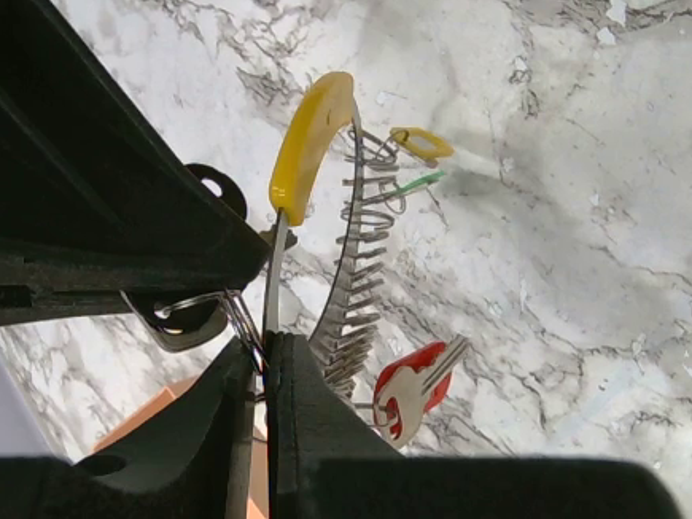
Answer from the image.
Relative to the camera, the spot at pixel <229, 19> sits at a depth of 41cm.
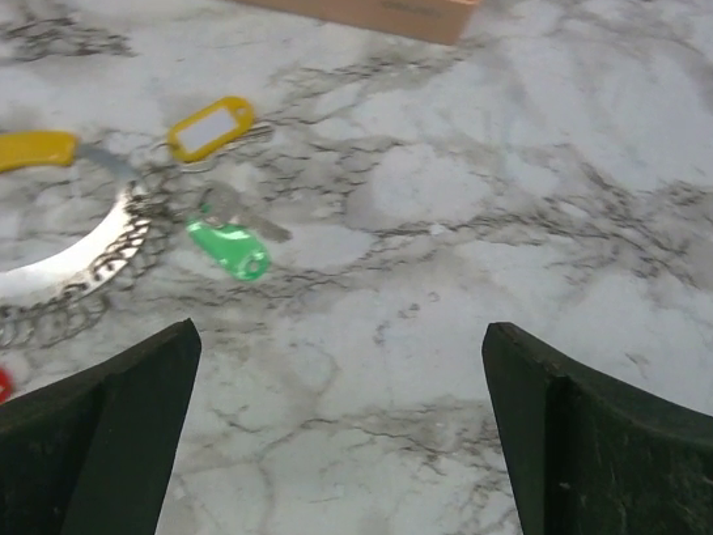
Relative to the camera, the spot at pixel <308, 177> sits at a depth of 28cm.
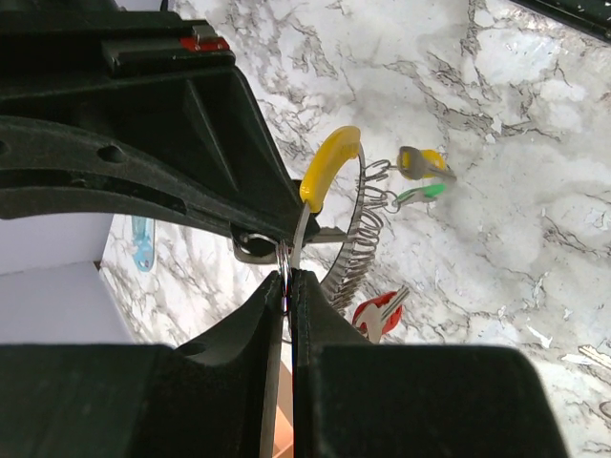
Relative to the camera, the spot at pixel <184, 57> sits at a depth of 14cm.
